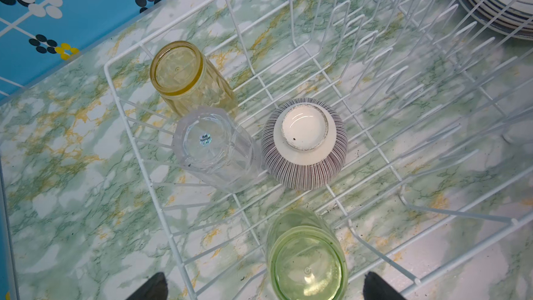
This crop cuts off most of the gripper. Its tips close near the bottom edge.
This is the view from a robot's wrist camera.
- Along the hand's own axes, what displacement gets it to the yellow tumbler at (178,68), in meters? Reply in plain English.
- In the end effector's own frame, reaching the yellow tumbler at (178,68) takes a move of 0.091 m to the left, 0.079 m up and 0.182 m forward.
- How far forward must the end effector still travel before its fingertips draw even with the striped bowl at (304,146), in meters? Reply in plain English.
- The fingertips would draw even with the striped bowl at (304,146) after a forward move of 0.141 m.
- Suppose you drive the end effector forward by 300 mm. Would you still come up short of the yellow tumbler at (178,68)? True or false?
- False
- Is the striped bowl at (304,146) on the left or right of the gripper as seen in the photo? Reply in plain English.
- Aligning the TCP with the striped bowl at (304,146) requires a shift to the right.
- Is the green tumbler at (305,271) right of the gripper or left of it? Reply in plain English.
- To reach the green tumbler at (305,271), the hand has to go right.
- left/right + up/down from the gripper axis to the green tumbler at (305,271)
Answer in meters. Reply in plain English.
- Aligning the claw with the green tumbler at (305,271) in the gripper frame takes 0.035 m to the right and 0.055 m down.
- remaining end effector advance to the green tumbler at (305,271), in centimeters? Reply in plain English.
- Moving straight along its axis, the tool tip reaches the level of the green tumbler at (305,271) after 4.8 cm.
